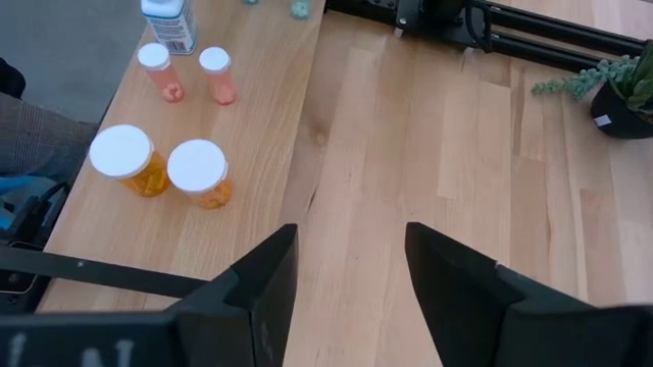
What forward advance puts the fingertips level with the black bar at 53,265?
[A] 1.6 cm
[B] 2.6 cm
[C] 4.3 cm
[C] 4.3 cm
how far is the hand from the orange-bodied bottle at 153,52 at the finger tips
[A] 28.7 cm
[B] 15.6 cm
[A] 28.7 cm
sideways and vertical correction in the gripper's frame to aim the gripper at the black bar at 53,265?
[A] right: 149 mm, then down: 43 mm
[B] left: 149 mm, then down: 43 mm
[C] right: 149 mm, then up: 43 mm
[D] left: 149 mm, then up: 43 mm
[B] left: 149 mm, then down: 43 mm
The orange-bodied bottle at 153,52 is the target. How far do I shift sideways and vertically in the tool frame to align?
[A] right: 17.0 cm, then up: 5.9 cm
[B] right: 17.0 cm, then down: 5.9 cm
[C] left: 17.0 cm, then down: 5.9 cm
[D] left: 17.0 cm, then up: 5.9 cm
[D] left: 17.0 cm, then up: 5.9 cm
